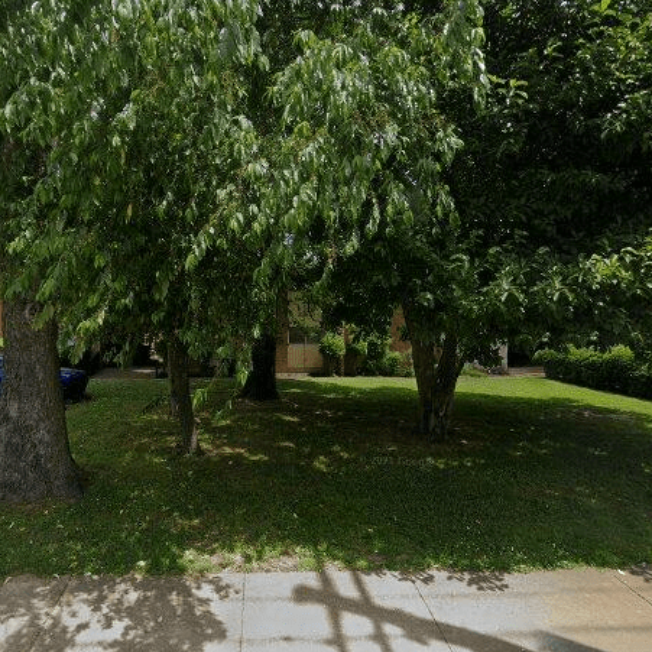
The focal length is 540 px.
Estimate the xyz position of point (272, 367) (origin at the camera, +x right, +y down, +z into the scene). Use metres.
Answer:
(-1.38, 1.07, 13.45)

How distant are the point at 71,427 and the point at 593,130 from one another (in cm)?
947

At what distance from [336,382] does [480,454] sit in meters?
9.71

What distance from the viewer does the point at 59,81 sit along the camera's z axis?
133 inches

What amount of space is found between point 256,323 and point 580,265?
311cm

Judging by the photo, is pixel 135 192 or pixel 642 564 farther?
pixel 642 564

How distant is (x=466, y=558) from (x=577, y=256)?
3.19 meters

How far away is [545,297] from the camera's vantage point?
5.13m

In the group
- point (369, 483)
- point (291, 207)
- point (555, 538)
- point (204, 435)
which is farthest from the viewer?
point (204, 435)

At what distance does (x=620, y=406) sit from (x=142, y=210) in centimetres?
1457

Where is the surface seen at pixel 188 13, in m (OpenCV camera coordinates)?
(-0.83, -1.86, 3.19)

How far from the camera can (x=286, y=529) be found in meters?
5.75

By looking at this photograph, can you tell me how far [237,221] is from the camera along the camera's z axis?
3409 millimetres

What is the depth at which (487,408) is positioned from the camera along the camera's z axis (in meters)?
13.3

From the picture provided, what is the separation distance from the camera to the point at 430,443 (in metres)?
9.29

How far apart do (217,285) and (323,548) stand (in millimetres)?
2904

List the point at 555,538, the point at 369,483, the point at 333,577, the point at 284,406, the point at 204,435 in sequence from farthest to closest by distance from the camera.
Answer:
the point at 284,406 → the point at 204,435 → the point at 369,483 → the point at 555,538 → the point at 333,577

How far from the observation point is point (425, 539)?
5.66 metres

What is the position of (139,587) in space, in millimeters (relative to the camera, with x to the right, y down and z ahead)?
(-1635, 2293, 4499)

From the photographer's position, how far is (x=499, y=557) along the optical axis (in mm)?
5396

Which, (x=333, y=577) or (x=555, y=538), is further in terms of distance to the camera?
(x=555, y=538)

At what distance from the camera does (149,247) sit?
4.11 meters

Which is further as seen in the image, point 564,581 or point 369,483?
point 369,483
